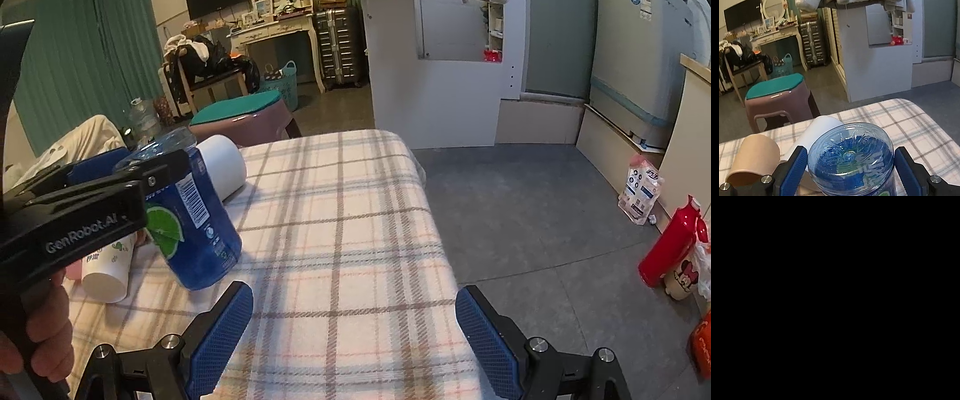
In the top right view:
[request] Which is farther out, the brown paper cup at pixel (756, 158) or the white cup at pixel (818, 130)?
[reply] The white cup
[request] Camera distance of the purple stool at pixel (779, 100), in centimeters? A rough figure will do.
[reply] 62 cm
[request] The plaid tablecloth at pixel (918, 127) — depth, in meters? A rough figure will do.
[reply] 0.27 m
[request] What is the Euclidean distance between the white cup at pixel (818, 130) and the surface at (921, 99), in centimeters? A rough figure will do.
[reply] 125 cm
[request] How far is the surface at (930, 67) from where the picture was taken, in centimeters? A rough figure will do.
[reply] 131 cm
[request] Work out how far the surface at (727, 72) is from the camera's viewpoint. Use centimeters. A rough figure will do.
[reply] 140 cm
